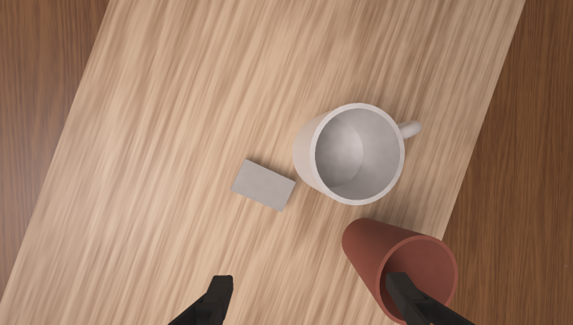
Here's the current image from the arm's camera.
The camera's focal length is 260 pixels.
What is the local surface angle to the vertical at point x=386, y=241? approx. 7 degrees
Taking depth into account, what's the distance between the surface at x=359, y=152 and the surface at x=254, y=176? approx. 0.106 meters
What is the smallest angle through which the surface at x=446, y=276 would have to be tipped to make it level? approx. 83 degrees
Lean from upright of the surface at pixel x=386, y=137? approx. 0 degrees
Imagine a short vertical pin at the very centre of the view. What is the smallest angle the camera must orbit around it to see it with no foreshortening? approx. 79 degrees
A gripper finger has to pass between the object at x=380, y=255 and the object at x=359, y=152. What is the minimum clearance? approx. 0.028 meters
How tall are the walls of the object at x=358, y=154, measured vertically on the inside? approx. 0.059 meters
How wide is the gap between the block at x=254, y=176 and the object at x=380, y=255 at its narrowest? approx. 0.069 meters
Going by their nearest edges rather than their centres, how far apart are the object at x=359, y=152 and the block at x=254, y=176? approx. 0.008 meters
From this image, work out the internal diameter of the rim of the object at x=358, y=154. approx. 0.068 meters
